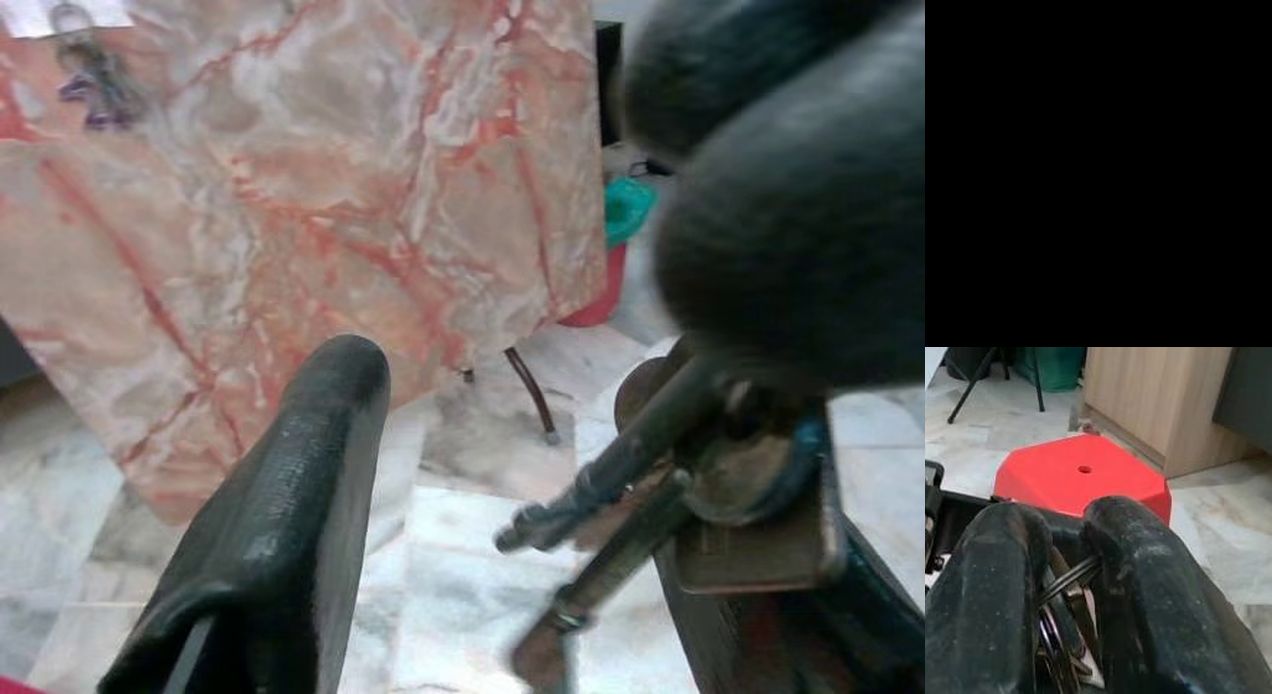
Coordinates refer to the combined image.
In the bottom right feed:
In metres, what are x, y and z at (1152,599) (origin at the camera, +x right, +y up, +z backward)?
(0.007, -0.010, -0.065)

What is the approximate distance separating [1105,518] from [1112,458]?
889 mm

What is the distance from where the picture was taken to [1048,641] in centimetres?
9.7

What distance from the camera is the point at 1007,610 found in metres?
0.061

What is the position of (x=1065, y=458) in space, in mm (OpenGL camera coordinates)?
(-64, 119, -949)

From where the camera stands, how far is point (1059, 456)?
95.0cm

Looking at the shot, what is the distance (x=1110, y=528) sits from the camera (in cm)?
8.5

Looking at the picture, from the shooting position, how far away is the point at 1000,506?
86 millimetres

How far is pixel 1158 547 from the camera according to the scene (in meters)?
0.076

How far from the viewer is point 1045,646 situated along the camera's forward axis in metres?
0.098

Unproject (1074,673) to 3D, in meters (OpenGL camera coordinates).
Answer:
(-0.005, -0.030, -0.101)

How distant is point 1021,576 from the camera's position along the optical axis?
0.218 ft

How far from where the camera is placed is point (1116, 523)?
85 mm
